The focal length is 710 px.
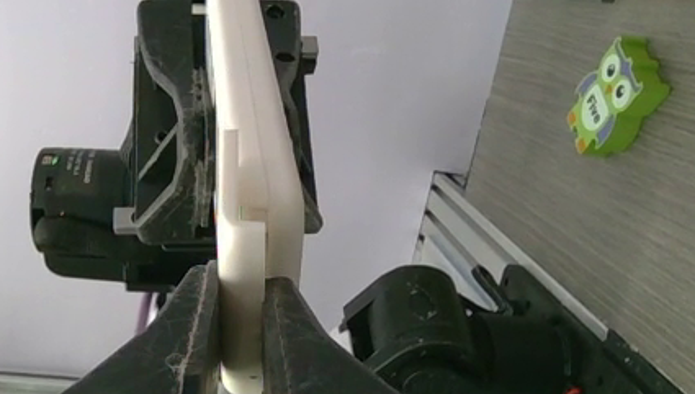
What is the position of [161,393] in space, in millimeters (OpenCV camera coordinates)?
(-22, 23, 81)

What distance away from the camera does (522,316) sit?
0.499 m

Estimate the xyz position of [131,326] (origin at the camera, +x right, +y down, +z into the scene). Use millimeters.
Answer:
(-244, 145, 770)

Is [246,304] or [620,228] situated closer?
[246,304]

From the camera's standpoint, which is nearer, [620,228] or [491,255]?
[620,228]

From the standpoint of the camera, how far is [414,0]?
71.0 centimetres

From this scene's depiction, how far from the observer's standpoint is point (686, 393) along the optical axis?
1.313 feet

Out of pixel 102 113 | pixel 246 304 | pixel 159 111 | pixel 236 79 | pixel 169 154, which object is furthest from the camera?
pixel 102 113

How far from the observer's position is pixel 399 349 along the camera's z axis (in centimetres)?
42.7

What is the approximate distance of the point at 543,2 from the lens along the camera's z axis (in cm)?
59.5

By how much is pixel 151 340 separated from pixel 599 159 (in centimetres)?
44.8

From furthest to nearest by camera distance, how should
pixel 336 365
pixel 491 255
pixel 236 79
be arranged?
pixel 491 255
pixel 236 79
pixel 336 365

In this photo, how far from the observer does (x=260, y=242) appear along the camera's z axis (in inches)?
5.24

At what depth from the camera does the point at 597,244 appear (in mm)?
491

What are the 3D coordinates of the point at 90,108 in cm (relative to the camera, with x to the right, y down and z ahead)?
(-25.7, -8.9, 68.1)

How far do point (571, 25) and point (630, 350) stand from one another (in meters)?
0.245

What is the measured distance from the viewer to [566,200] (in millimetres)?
532

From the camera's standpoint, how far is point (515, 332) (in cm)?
47.6

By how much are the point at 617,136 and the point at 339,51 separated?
1.060ft

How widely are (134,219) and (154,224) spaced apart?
0.024 meters

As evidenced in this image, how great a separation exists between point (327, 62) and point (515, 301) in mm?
302

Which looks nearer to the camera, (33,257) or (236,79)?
(236,79)

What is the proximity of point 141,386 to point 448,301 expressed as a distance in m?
0.386
